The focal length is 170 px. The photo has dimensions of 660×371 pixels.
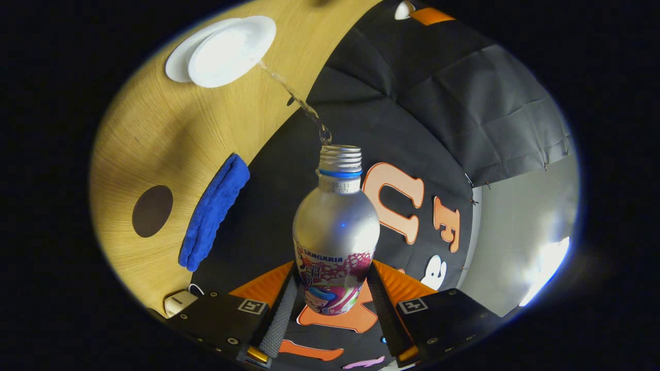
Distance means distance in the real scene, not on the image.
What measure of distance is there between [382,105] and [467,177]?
3.155 ft

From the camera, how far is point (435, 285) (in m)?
0.564

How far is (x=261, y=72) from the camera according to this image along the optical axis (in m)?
0.200

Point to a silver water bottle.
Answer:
(336, 232)

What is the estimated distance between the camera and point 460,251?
70.8 centimetres

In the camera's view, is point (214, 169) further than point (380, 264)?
Yes

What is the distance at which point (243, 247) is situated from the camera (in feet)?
1.322

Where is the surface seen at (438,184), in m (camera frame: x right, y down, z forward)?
(0.576, -0.033, 0.757)

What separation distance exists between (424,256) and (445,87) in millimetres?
899

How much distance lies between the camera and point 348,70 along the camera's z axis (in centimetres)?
52.7

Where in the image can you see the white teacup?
[232,50]

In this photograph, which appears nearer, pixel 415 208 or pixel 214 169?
pixel 214 169

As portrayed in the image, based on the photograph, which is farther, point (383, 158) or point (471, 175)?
point (471, 175)

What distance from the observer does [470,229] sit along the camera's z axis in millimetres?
819

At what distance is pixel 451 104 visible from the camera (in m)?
0.568

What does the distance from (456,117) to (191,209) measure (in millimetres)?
1157

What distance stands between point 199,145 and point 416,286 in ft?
1.040

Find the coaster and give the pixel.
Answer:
(152, 210)

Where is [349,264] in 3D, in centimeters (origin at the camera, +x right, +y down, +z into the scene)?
(1.1, 5.3, 9.3)

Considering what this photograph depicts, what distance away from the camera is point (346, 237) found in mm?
88
